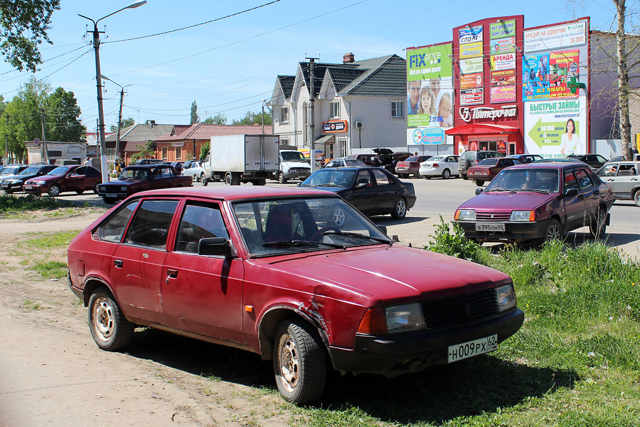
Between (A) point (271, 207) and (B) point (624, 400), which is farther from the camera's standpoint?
(A) point (271, 207)

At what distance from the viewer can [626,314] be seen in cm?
608

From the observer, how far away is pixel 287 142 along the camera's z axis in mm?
64312

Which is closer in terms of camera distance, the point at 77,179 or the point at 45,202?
the point at 45,202

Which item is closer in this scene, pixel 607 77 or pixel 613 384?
pixel 613 384

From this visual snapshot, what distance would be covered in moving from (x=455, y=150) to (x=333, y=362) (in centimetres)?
4526

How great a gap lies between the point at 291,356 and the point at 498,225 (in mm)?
6902

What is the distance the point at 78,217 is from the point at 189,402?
18326mm

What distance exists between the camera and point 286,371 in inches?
174

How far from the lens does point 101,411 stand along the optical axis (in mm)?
4367

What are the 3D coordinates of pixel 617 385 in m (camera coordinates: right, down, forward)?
(2.20, 1.27, 4.50)

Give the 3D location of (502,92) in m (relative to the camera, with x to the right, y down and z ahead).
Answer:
(13.07, -8.64, 43.59)

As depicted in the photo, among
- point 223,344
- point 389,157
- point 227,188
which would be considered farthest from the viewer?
point 389,157

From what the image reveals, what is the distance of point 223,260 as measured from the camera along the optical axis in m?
4.88

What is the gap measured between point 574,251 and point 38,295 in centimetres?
745

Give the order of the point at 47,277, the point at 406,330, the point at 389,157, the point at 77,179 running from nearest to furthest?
the point at 406,330, the point at 47,277, the point at 77,179, the point at 389,157

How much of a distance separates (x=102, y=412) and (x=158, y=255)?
1506mm

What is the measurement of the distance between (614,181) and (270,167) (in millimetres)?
21027

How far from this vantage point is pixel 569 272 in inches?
292

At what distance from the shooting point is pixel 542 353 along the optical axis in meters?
5.32

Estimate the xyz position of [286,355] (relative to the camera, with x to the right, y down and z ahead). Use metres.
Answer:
(-0.24, 1.03, 4.41)

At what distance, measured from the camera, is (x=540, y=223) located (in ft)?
33.7

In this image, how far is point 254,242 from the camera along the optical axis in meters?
4.88
